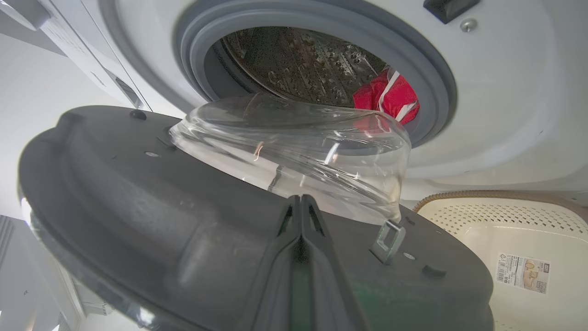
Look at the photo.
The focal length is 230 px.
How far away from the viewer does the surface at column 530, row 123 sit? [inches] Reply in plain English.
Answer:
The surface at column 530, row 123 sits 8.5 in from the camera.
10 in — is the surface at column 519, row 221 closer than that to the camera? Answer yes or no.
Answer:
no
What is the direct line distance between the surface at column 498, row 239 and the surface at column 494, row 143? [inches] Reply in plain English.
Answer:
The surface at column 494, row 143 lies at a distance from the surface at column 498, row 239 of about 10.1 in.
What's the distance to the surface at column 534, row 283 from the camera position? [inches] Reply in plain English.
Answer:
Along the camera's viewing axis, the surface at column 534, row 283 is 15.5 in out.
